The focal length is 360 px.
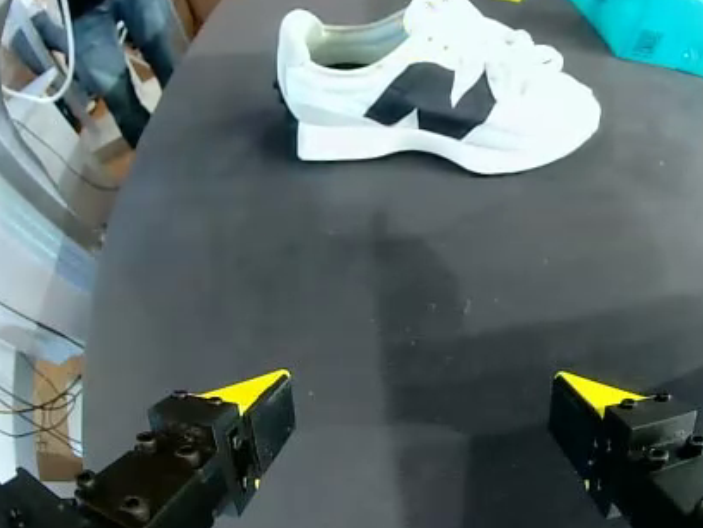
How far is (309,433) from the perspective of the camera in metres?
0.230

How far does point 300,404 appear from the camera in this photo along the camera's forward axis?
239 millimetres

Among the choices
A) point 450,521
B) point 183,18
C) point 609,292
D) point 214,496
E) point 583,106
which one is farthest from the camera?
point 183,18

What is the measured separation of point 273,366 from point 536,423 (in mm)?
189

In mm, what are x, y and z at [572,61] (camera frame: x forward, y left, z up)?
(343, -270, 260)

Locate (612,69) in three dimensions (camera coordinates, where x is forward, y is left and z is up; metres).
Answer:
(0.332, -0.330, 0.257)

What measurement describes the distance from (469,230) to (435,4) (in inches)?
6.95

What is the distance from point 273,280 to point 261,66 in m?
0.296

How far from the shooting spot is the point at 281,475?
22.1cm

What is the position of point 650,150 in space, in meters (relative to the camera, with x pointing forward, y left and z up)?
(0.274, -0.313, 0.121)

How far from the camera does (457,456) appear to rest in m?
0.208

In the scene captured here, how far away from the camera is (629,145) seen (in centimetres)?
28.1

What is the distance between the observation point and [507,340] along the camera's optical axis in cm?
23.2

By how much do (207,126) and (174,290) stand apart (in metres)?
0.193

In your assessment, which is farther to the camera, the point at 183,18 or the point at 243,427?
the point at 183,18

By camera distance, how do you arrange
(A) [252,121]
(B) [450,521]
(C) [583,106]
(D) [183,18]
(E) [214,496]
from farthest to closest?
(D) [183,18]
(A) [252,121]
(C) [583,106]
(B) [450,521]
(E) [214,496]

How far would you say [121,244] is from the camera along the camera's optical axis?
32.5 cm

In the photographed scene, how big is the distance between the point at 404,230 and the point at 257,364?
0.499 ft

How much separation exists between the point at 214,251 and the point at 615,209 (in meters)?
0.357

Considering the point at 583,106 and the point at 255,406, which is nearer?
the point at 255,406

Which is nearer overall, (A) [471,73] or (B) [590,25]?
(A) [471,73]

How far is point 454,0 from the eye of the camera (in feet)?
0.657

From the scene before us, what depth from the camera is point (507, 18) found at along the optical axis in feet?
1.302
